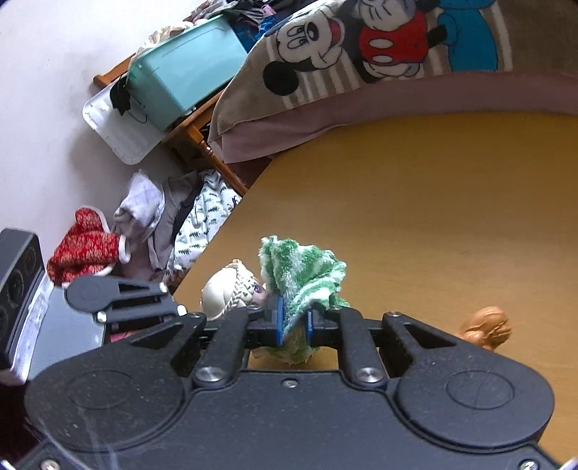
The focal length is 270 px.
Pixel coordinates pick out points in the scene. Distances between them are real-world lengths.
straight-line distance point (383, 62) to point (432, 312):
291 millimeters.
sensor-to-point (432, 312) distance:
158 millimeters.
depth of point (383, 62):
273 millimeters.
